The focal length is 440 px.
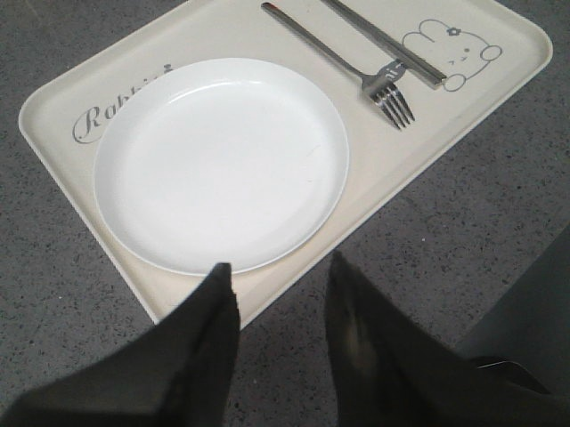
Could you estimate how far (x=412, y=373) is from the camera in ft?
0.227

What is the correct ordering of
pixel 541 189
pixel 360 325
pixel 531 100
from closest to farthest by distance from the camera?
pixel 360 325 < pixel 541 189 < pixel 531 100

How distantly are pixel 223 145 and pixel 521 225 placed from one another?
0.726 feet

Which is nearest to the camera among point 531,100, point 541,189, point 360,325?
point 360,325

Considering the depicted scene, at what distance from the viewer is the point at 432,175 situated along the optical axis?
0.321 metres

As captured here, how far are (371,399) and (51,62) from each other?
0.426 meters

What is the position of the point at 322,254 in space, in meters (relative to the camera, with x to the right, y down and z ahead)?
(0.024, 0.040, 0.287)

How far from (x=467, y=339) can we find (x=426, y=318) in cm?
2.6

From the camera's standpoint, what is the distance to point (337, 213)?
309 mm

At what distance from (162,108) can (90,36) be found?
132 mm

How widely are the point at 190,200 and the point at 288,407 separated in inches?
6.05

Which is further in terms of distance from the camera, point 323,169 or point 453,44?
point 453,44

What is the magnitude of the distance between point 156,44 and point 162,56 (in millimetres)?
17

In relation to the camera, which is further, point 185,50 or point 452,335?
point 185,50

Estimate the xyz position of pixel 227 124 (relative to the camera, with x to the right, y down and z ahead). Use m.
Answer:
(-0.047, -0.056, 0.351)

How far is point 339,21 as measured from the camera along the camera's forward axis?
401mm

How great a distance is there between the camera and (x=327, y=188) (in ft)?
1.029

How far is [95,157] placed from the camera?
1.057 feet

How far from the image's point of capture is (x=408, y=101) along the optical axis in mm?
352

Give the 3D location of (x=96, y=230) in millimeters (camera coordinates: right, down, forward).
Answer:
(-132, 26, 307)

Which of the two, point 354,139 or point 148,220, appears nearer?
point 148,220

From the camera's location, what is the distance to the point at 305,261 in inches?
11.47

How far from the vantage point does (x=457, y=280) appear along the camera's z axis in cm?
28.4
